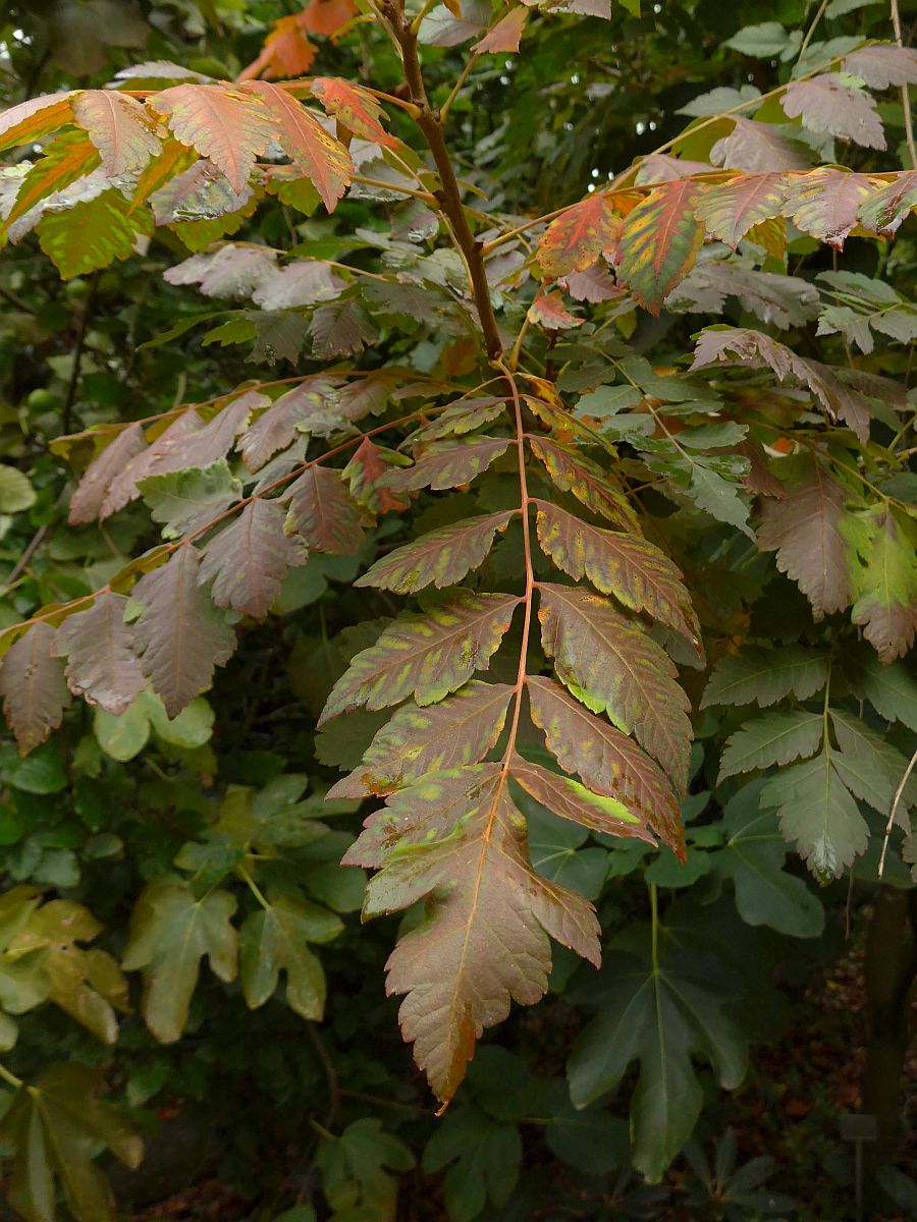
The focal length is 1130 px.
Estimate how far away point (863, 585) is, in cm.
61.1
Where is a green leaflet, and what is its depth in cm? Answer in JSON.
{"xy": [464, 912], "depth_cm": 42.0}
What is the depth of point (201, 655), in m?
0.61
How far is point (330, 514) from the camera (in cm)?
62.4
